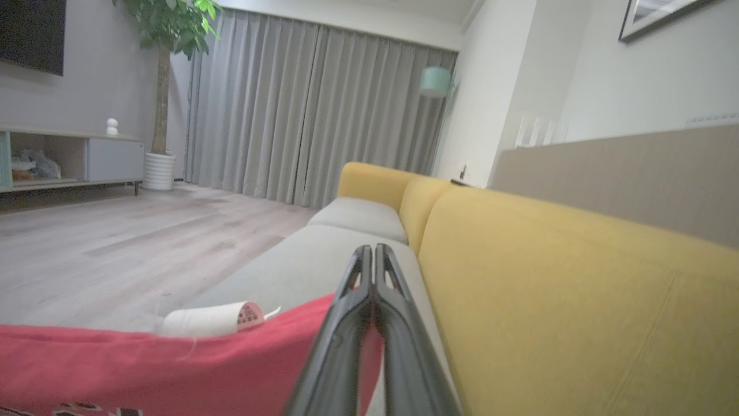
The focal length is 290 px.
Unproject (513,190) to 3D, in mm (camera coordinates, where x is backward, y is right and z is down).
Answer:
(-1236, 625, -176)

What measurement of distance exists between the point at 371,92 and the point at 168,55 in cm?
196.5

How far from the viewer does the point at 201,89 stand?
3184 mm

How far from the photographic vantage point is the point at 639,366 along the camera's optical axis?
26.7 cm

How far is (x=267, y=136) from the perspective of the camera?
326.4 cm

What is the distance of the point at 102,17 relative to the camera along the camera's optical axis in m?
2.043

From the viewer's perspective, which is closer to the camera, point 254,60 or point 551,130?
point 551,130

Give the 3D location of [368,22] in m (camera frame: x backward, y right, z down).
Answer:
(-2.957, -0.014, -2.194)

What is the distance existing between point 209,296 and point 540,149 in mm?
1196

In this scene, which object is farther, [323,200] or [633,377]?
[323,200]

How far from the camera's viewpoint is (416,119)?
3.165 metres

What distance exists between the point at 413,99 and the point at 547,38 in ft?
6.299

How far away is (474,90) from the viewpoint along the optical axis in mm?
2066

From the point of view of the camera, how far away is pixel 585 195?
784 millimetres

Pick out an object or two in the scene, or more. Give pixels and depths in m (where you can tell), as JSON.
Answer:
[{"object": "potted plant", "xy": [161, 87], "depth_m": 2.578}, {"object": "red cloth", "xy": [144, 364]}, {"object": "yellow backrest", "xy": [548, 278], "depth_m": 0.400}, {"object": "low cabinet", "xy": [70, 159], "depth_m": 1.894}]

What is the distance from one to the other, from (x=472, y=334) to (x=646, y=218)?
1.464 ft

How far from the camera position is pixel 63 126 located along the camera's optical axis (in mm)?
1960
